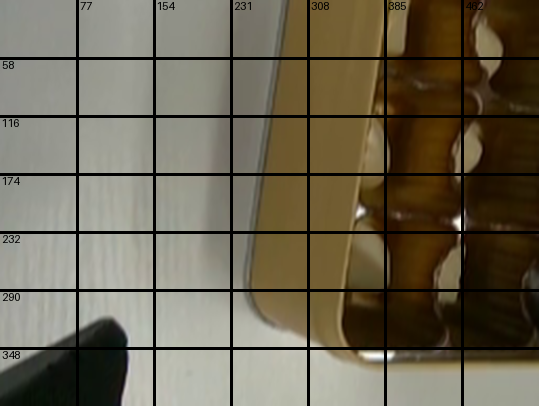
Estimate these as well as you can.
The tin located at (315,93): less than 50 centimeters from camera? yes
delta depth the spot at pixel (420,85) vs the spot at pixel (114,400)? That's about 12.8 centimeters.
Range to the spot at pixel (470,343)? The spot at pixel (470,343) sits about 27.9 centimeters away.
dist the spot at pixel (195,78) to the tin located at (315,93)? I'd say 4.0 centimeters.
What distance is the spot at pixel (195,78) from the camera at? It's about 27.2 centimeters away.
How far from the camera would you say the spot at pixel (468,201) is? I'd estimate 30.7 centimeters.
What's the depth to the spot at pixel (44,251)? Approximately 25.5 centimeters.
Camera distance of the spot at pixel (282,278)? The depth is 26.9 centimeters.
